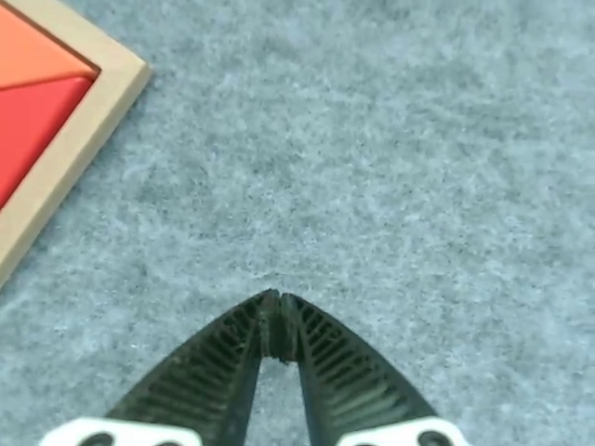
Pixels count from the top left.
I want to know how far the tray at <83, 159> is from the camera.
13.5 centimeters
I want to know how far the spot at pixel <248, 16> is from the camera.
14.3 centimeters
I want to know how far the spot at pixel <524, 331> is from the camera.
14.2 centimeters
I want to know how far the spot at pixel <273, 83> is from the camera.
14.2 centimeters
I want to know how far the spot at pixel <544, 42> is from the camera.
14.5 centimeters
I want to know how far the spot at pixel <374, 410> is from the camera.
8.4 centimeters
